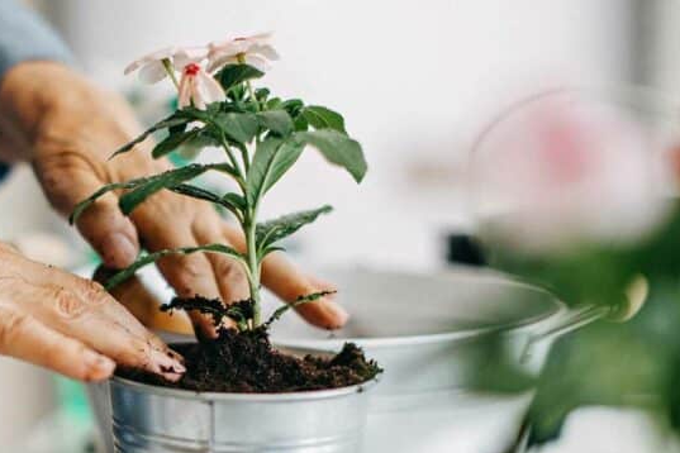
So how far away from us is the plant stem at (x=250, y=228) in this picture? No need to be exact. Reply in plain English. About 81 cm.
